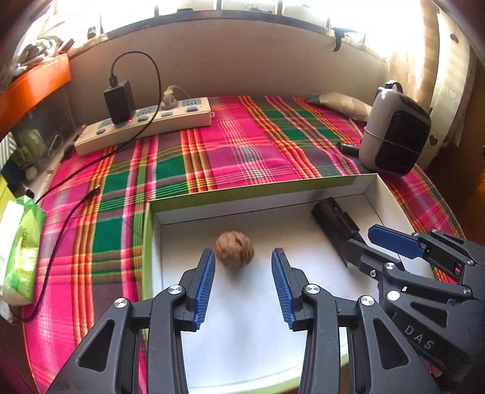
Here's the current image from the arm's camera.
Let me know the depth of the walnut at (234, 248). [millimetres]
126 mm, roughly.
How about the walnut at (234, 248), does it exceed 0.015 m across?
yep
